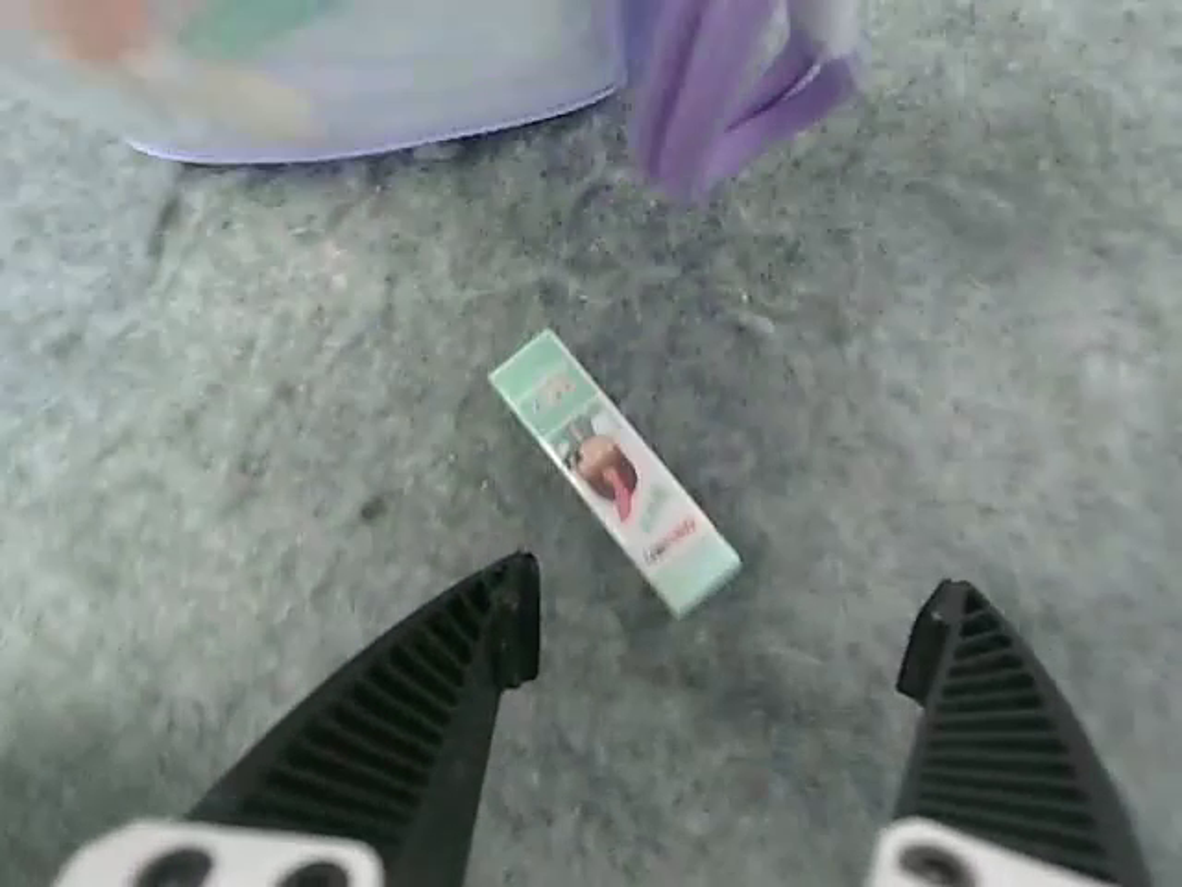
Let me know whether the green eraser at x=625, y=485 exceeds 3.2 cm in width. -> No.
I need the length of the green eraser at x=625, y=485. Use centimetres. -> ~6.8 cm.
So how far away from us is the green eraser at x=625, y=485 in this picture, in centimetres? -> ~16.8 cm.
